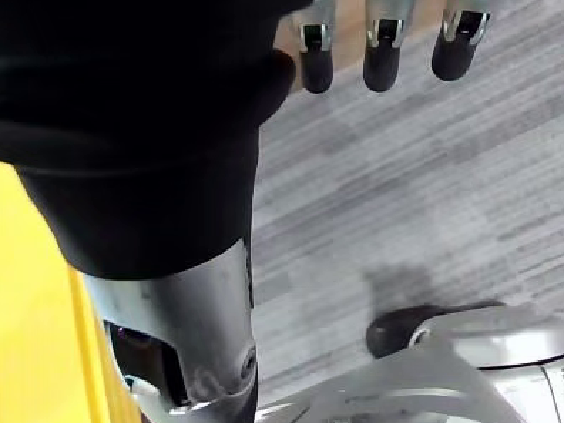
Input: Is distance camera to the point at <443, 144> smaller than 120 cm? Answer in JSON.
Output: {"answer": true}
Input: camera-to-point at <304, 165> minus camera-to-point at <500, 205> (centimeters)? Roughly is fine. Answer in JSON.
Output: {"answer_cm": 12}
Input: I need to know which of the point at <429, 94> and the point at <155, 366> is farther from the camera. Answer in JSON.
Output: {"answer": "point at <429, 94>"}
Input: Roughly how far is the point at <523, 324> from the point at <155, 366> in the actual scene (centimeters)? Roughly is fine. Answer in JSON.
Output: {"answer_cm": 21}
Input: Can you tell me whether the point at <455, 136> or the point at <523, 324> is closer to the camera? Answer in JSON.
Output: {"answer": "point at <523, 324>"}
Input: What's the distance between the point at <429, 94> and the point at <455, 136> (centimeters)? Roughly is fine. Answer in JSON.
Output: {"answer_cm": 8}
